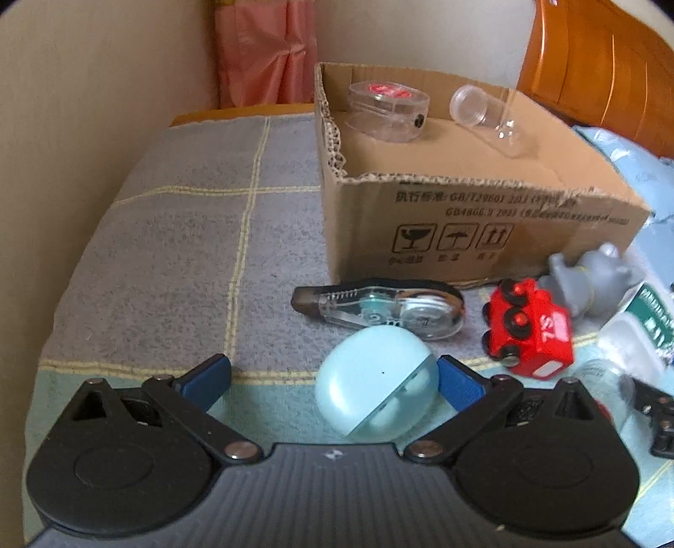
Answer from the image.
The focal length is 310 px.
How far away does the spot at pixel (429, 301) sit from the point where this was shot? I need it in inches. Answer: 5.4 inches.
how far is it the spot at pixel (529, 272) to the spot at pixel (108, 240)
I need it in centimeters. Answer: 30.0 centimeters.
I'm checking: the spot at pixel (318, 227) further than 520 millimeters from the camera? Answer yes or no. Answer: No.
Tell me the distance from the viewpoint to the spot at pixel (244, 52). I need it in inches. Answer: 20.6 inches.
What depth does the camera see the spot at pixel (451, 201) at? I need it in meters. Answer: 0.127 meters.
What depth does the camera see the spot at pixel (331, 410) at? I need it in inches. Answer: 4.8 inches.
